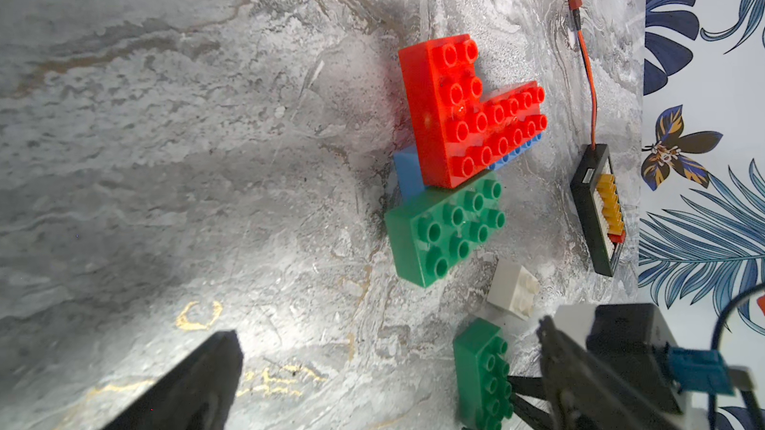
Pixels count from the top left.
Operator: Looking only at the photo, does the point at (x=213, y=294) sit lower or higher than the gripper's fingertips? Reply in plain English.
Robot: In the photo, the point at (x=213, y=294) appears higher than the gripper's fingertips.
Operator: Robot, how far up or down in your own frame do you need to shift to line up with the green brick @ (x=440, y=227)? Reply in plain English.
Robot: 5 millimetres up in the wrist view.
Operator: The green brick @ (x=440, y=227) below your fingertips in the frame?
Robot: No.
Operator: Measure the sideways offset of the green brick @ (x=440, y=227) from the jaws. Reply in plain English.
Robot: Close to 21 millimetres to the right.
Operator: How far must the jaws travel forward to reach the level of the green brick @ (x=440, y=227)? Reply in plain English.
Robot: Around 50 millimetres to go.
